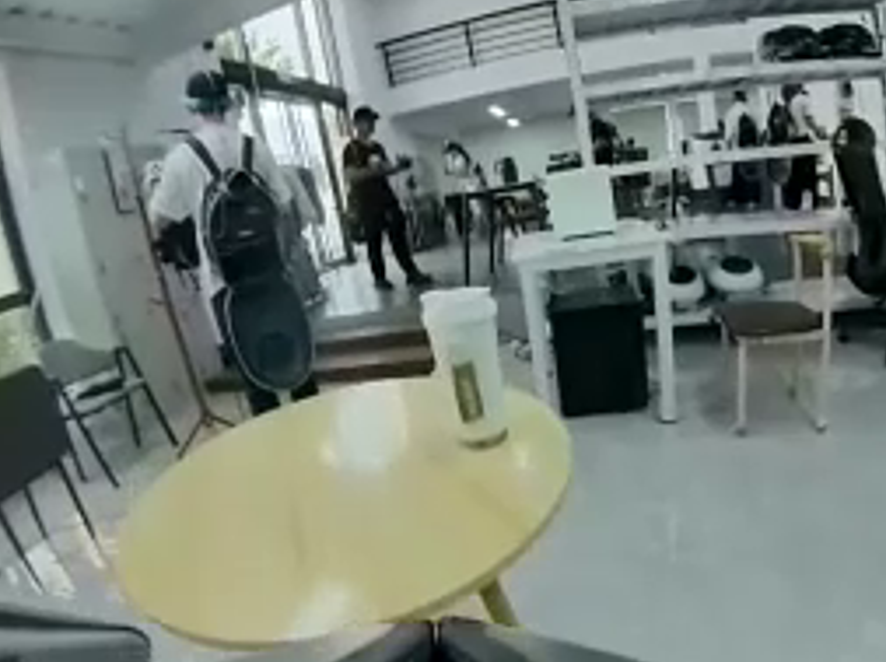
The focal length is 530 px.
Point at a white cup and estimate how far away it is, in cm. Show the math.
Pixel: (460, 316)
Edge pixels: (456, 288), (470, 442)
Size in pixels = sqrt((470 - 456)^2 + (442 - 288)^2) = 155 px
Physical size: about 18.6 cm
Depth = focal length * physical size / size in pixels = 530 * 18.6 / 155 = 63.6 cm
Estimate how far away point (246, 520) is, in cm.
60.1
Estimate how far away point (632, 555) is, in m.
1.403
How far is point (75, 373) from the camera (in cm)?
256.7
